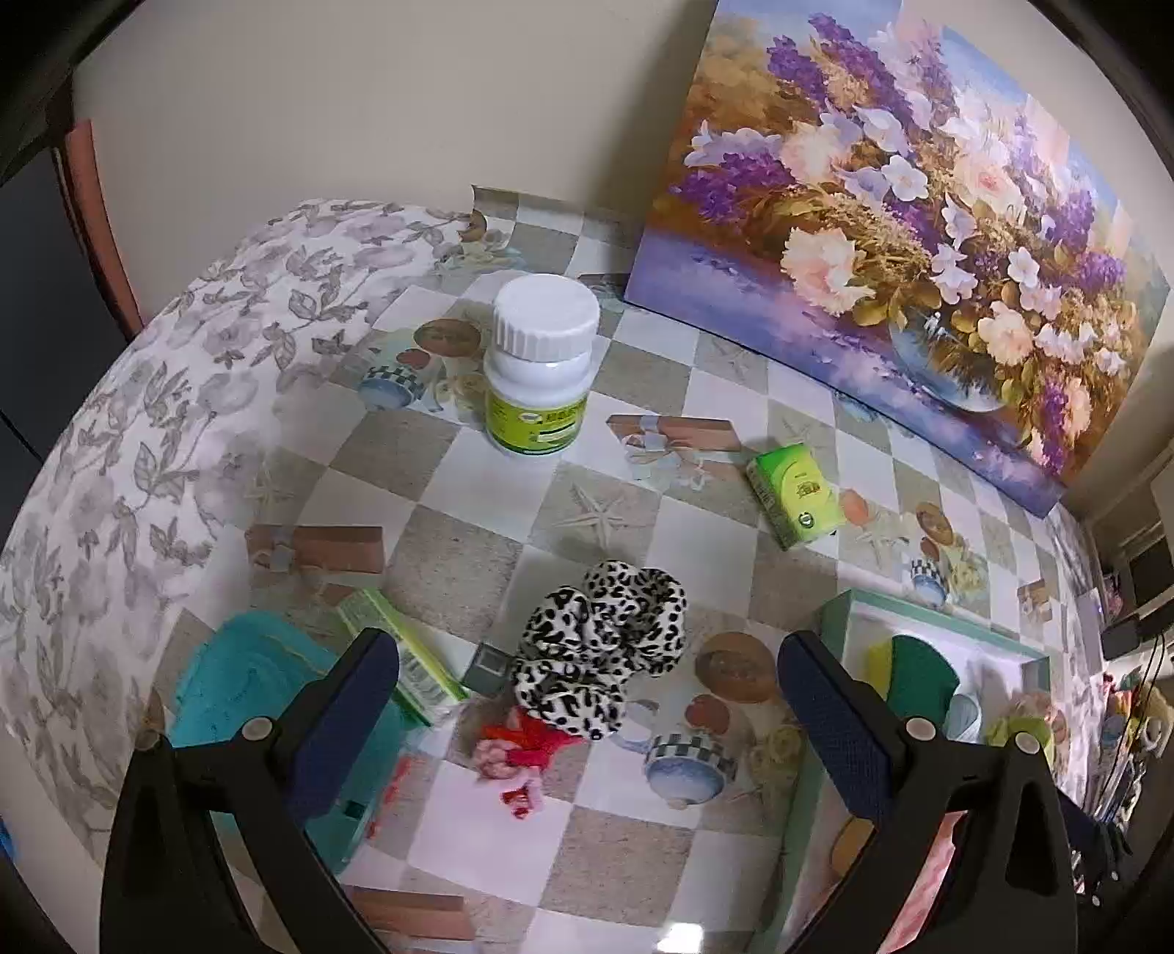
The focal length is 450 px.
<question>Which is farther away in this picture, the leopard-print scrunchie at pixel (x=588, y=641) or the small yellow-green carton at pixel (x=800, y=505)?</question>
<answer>the small yellow-green carton</answer>
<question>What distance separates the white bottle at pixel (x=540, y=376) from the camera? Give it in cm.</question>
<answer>Looks like 20.6 cm.</answer>
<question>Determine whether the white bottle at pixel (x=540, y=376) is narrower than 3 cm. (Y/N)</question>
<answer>N.</answer>
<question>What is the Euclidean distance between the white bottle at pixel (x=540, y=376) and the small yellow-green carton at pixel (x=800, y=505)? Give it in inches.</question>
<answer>About 7.0 in, straight-line.</answer>
